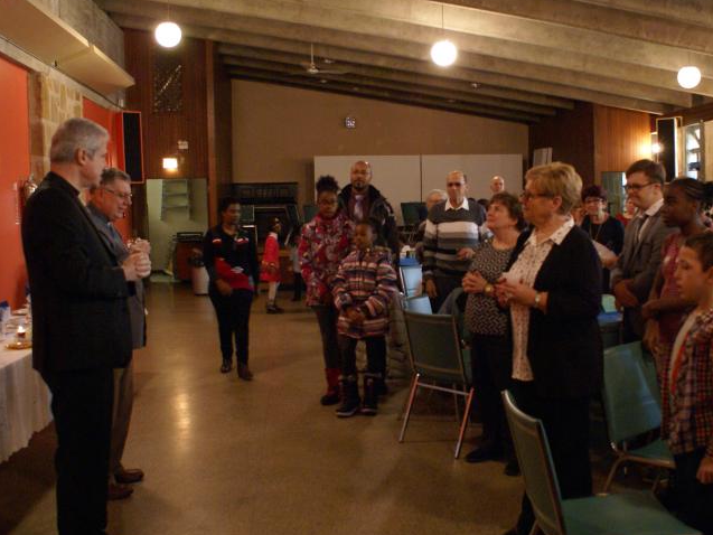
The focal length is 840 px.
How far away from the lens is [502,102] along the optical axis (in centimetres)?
1814

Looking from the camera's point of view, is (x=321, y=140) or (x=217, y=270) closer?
(x=217, y=270)

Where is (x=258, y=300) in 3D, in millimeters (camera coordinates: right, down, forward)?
(-1518, 511, 13203)

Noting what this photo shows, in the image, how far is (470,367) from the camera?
4.93 metres

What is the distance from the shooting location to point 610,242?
21.0 ft

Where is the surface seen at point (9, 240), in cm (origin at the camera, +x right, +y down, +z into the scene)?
(-334, -26, 840)

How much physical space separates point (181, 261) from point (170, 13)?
4.73 m

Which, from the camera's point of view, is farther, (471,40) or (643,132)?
(643,132)

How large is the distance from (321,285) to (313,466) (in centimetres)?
156

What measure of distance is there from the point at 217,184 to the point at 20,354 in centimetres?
1264

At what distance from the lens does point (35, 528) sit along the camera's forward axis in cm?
397

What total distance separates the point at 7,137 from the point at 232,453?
4.85m

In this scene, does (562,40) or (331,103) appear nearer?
(562,40)

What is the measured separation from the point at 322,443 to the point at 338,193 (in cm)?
190

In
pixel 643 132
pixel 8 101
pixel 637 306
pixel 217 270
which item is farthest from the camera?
pixel 643 132

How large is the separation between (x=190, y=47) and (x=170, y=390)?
10.9 meters

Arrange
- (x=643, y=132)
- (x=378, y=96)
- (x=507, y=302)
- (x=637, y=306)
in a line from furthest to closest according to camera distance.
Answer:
(x=378, y=96), (x=643, y=132), (x=637, y=306), (x=507, y=302)

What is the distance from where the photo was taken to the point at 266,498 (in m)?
4.27

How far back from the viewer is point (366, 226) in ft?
18.5

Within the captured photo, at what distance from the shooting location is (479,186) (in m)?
19.1

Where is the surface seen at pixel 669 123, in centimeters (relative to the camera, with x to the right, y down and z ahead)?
(531, -244, 1399)

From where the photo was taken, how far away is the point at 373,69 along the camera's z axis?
16.3 meters

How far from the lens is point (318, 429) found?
555 cm
